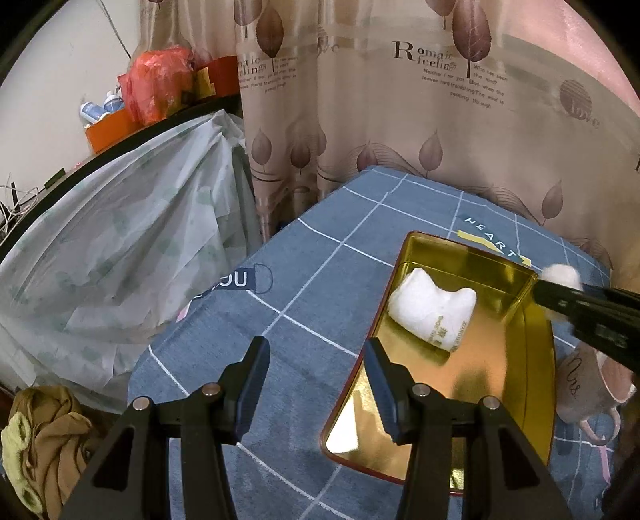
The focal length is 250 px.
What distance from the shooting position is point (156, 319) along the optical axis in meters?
0.583

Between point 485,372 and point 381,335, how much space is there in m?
0.114

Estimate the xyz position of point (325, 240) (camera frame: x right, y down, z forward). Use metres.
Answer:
(0.012, -0.047, 0.320)

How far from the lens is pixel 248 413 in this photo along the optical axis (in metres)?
0.076

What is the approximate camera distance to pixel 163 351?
21.0 centimetres

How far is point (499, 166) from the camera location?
1.100 feet

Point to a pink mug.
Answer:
(580, 384)

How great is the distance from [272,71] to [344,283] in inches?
18.54

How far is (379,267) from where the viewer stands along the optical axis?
28.8 cm

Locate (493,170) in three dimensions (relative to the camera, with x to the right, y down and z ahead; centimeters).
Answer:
(34.0, -20.3, 34.8)

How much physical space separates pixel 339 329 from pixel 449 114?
0.427m

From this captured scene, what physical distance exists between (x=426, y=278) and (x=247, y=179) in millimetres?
594

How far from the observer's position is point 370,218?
1.161 feet

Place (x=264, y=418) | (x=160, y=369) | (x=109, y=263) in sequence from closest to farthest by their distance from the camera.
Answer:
(x=264, y=418) < (x=160, y=369) < (x=109, y=263)

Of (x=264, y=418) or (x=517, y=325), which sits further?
(x=517, y=325)

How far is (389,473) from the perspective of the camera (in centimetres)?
13.5

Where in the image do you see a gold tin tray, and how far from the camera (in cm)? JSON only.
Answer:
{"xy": [492, 384], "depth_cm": 17.0}

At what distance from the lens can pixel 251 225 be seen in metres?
0.739

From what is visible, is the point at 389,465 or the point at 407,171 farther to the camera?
the point at 407,171
